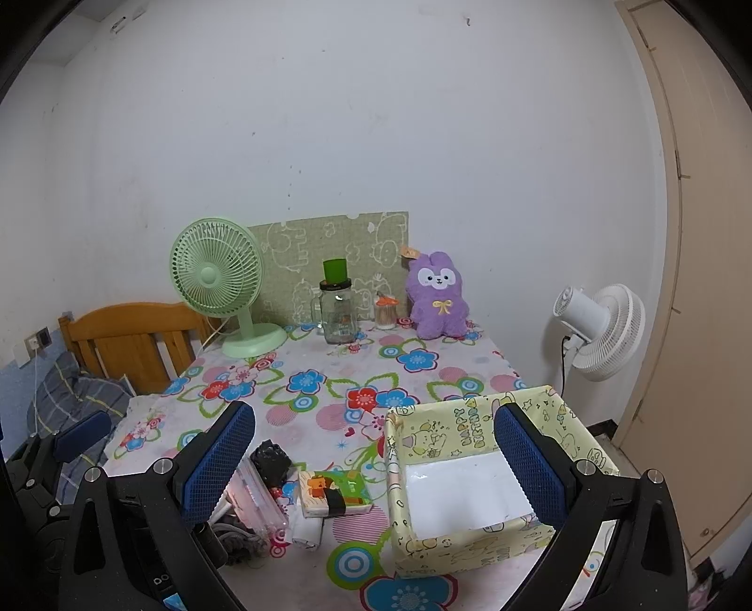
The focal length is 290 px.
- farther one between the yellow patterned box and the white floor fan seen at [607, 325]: The white floor fan
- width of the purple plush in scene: 5 in
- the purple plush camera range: 26 in
